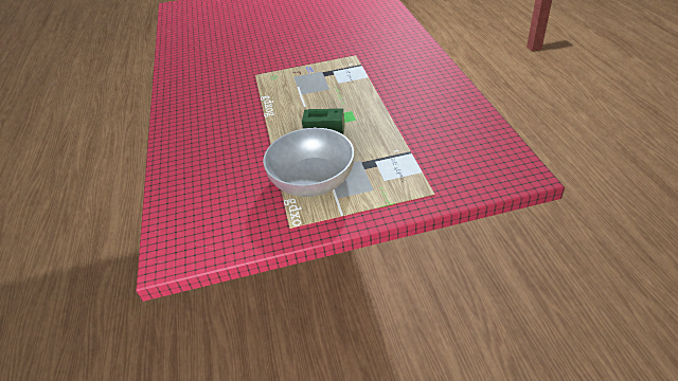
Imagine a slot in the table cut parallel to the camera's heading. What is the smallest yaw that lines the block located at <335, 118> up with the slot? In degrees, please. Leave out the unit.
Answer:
81
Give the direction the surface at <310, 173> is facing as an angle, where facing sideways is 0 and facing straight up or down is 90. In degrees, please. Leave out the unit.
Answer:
90
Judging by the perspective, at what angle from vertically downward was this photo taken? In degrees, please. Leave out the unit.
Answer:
47
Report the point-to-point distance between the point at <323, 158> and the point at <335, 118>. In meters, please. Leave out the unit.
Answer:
0.08
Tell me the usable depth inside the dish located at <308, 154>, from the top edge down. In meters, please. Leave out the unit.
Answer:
0.05
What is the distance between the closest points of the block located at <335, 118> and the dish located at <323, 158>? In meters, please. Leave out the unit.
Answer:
0.04
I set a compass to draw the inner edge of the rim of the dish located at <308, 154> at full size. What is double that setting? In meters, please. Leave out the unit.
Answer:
0.14
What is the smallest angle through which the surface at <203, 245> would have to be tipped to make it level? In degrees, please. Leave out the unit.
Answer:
0
